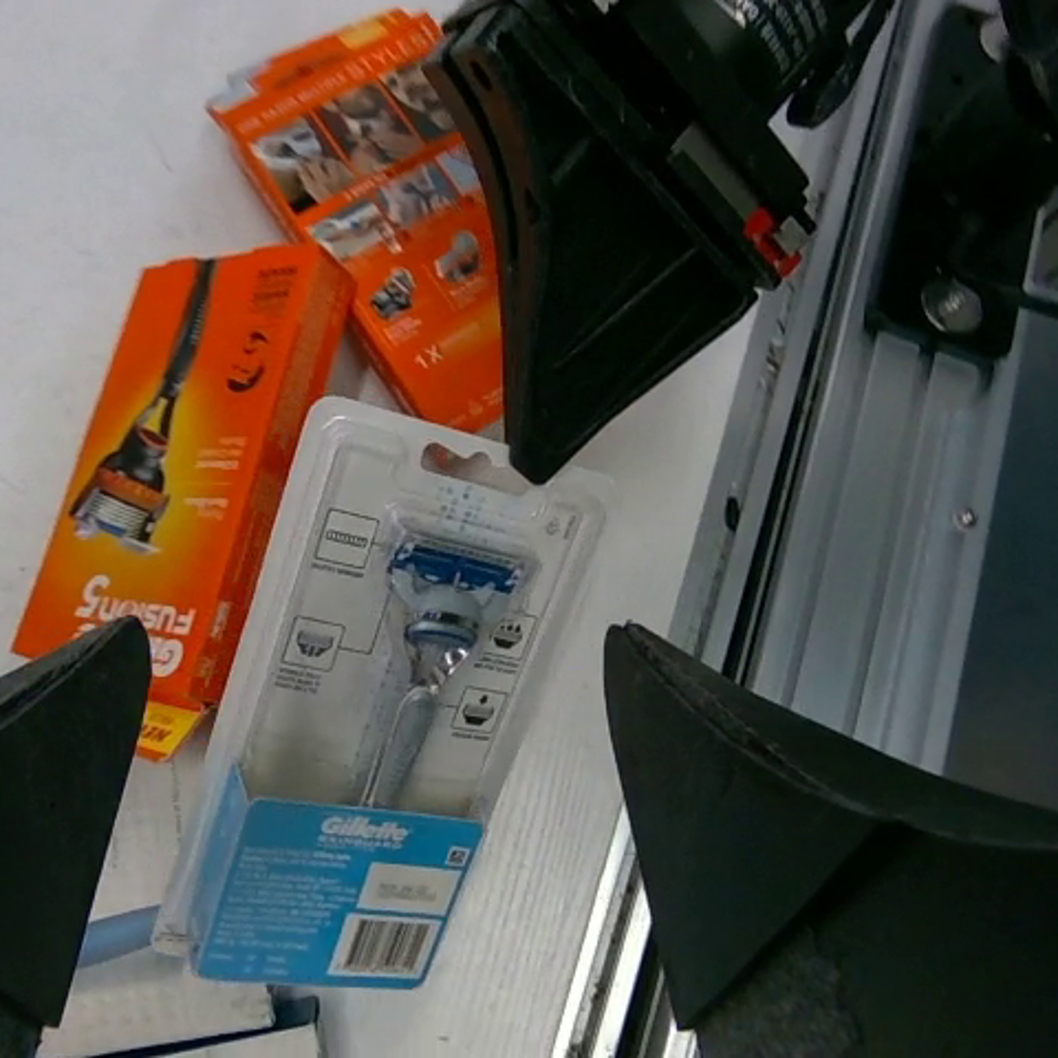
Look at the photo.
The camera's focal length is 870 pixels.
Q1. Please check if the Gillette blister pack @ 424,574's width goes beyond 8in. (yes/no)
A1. No

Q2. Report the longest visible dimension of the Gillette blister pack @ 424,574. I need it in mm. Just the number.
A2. 171

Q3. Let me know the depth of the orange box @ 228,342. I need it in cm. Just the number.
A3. 33.4

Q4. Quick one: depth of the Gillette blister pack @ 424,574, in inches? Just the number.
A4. 9.9

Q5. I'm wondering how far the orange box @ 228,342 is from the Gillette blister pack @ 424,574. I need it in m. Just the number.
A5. 0.140

